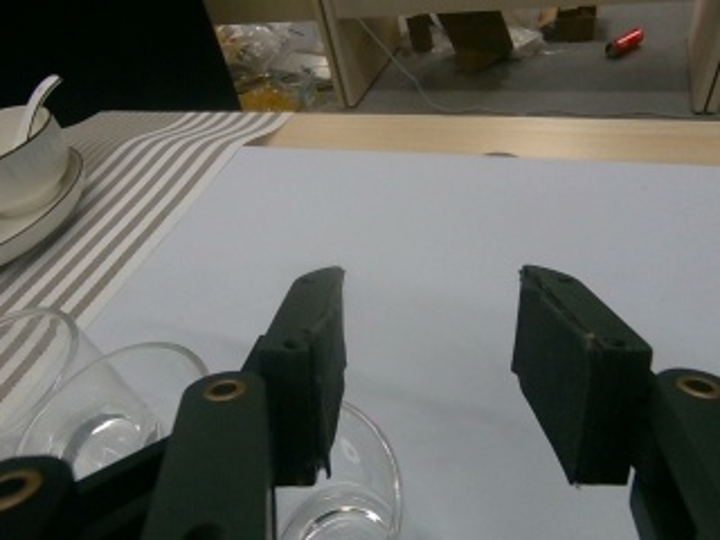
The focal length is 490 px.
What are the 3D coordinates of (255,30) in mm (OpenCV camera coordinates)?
(-526, -1215, 2505)

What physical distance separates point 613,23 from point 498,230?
7.162ft

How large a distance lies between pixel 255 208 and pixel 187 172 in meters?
0.106

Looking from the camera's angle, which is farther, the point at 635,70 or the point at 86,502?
the point at 635,70

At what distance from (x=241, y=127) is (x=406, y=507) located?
0.450 meters

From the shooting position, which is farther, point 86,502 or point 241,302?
point 241,302

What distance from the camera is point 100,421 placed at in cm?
21.9

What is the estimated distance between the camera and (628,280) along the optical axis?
27.5 centimetres

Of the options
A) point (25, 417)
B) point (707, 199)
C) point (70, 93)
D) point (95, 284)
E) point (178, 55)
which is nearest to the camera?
point (25, 417)

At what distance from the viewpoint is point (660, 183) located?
32.3 cm

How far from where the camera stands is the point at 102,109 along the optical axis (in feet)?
4.092

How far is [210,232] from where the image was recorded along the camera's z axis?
394 millimetres

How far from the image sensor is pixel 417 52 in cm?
215.9

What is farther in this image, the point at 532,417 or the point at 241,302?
the point at 241,302

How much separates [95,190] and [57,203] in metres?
0.069

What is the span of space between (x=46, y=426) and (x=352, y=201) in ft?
0.815

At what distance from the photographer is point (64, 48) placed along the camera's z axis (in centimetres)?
113.7

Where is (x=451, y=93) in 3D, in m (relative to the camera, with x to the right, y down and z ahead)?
(0.351, -0.677, 1.858)

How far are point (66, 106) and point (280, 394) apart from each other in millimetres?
1334

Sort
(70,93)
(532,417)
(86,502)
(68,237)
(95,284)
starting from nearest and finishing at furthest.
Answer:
(86,502) → (532,417) → (95,284) → (68,237) → (70,93)

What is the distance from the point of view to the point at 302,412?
0.076m

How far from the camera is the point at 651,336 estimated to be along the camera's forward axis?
0.248 m

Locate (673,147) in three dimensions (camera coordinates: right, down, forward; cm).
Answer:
(25.2, -9.8, 37.7)
